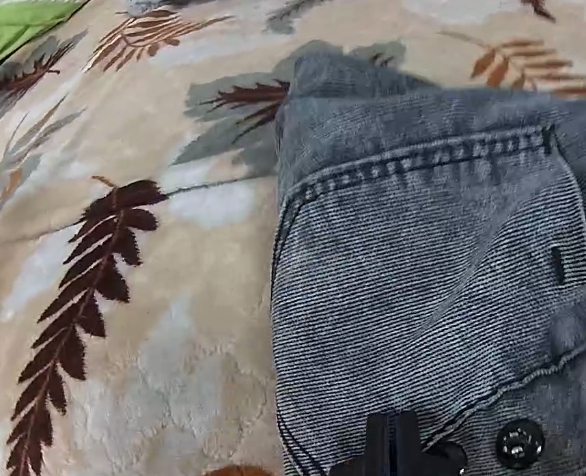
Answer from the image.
How far away from the viewer does the leaf-patterned blanket near (46, 293) sit? Measure in inches. -> Around 8.0 inches
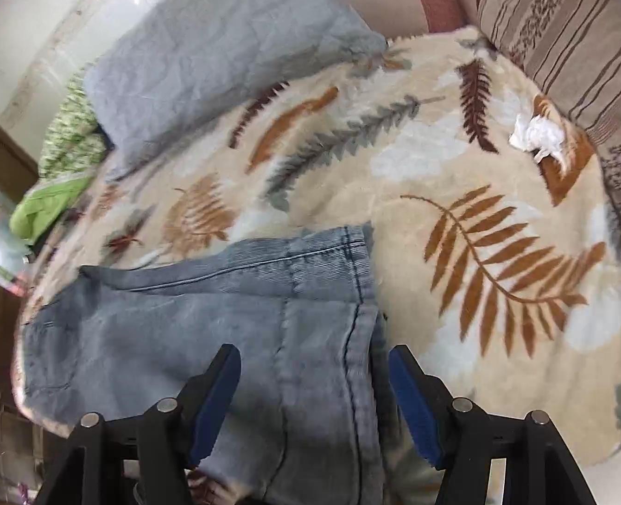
How far away from the viewer does the pants near (224, 316) sit? Measure in inches. -> Around 8.6 inches
